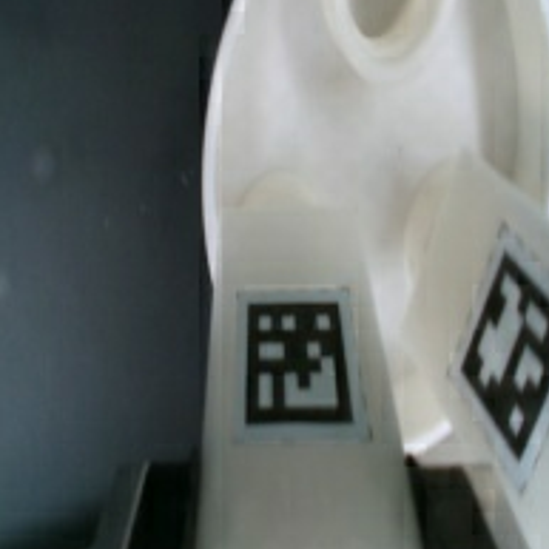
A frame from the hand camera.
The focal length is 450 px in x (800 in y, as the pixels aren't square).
please estimate depth for the point at <155, 166>
(Unit: inches) No need to be exact. 6
Which has the larger depth value, the point at <524, 237> or the point at <49, 459>? point at <49, 459>
What's the depth of the round white seat at <277, 143> in this frame (inches)? No need to be exact. 6
